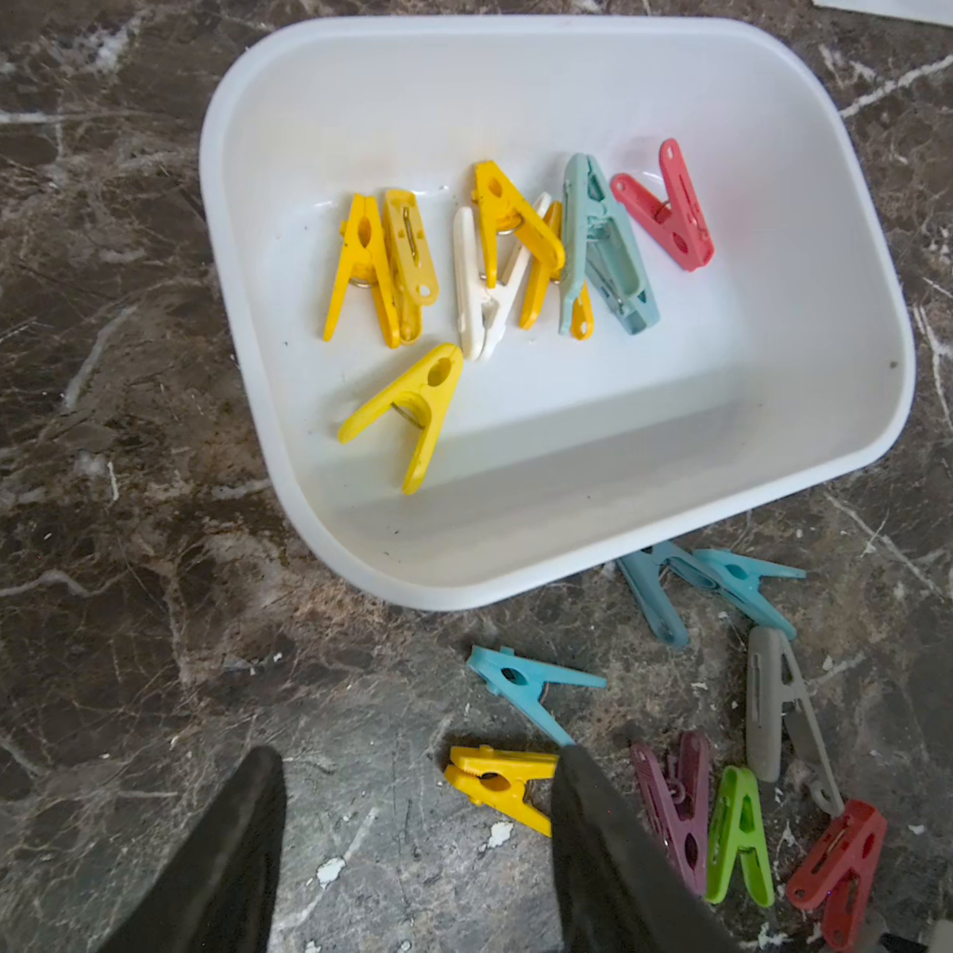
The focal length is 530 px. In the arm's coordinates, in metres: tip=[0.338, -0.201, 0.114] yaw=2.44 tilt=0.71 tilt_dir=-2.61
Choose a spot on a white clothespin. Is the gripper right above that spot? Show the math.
White clothespin: pixel (483, 302)
Going straight down, the gripper lands at: (337, 684)
Gap right in the picture ≈ 0.052 m
Gap up in the picture ≈ 0.137 m
Picture right, in the arm's axes = (cos(yaw), sin(yaw)) = (cos(2.44), sin(2.44)) = (-0.764, 0.645)
Picture up, in the arm's axes = (-sin(yaw), cos(yaw)) = (-0.645, -0.764)
Move = gap right × picture right + gap up × picture up = 0.052 × (-0.764, 0.645) + 0.137 × (-0.645, -0.764) = (-0.128, -0.071) m
New position = tip + move = (0.338, -0.201) + (-0.128, -0.071) = (0.210, -0.272) m
Length of the move = √((-0.128)² + (-0.071)²) = 0.146 m
Lined up (within 0.02 m)? 0.146 ≥ 0.02, so no
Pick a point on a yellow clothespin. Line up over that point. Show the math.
Yellow clothespin: pixel (419, 391)
Going straight down, the gripper lands at: (337, 684)
Gap right in the picture ≈ 0.025 m
Gap up in the picture ≈ 0.098 m
Picture right, in the arm's axes = (cos(yaw), sin(yaw)) = (cos(2.44), sin(2.44)) = (-0.764, 0.645)
Picture up, in the arm's axes = (-sin(yaw), cos(yaw)) = (-0.645, -0.764)
Move = gap right × picture right + gap up × picture up = 0.025 × (-0.764, 0.645) + 0.098 × (-0.645, -0.764) = (-0.082, -0.059) m
New position = tip + move = (0.338, -0.201) + (-0.082, -0.059) = (0.256, -0.260) m
Length of the move = √((-0.082)² + (-0.059)²) = 0.101 m
Lined up before moving (within 0.02 m)? 0.101 ≥ 0.02, so no
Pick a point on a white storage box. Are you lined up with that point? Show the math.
White storage box: pixel (610, 441)
Going straight down, the gripper lands at: (337, 684)
Gap right in the picture ≈ 0.116 m
Gap up in the picture ≈ 0.090 m
Picture right, in the arm's axes = (cos(yaw), sin(yaw)) = (cos(2.44), sin(2.44)) = (-0.764, 0.645)
Picture up, in the arm's axes = (-sin(yaw), cos(yaw)) = (-0.645, -0.764)
Move = gap right × picture right + gap up × picture up = 0.116 × (-0.764, 0.645) + 0.090 × (-0.645, -0.764) = (-0.147, 0.006) m
New position = tip + move = (0.338, -0.201) + (-0.147, 0.006) = (0.191, -0.195) m
Length of the move = √((-0.147)² + 0.006²) = 0.147 m
Lined up (within 0.02 m)? 0.147 ≥ 0.02, so no
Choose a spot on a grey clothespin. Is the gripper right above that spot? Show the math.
Grey clothespin: pixel (780, 706)
Going straight down, the gripper lands at: (337, 684)
Gap right in the picture ≈ 0.185 m
Gap up in the picture ≈ -0.015 m
Picture right, in the arm's axes = (cos(yaw), sin(yaw)) = (cos(2.44), sin(2.44)) = (-0.764, 0.645)
Picture up, in the arm's axes = (-sin(yaw), cos(yaw)) = (-0.645, -0.764)
Move = gap right × picture right + gap up × picture up = 0.185 × (-0.764, 0.645) + (-0.015) × (-0.645, -0.764) = (-0.132, 0.131) m
New position = tip + move = (0.338, -0.201) + (-0.132, 0.131) = (0.206, -0.070) m
Length of the move = √((-0.132)² + 0.131²) = 0.186 m
Lined up (within 0.02 m)? 0.186 ≥ 0.02, so no
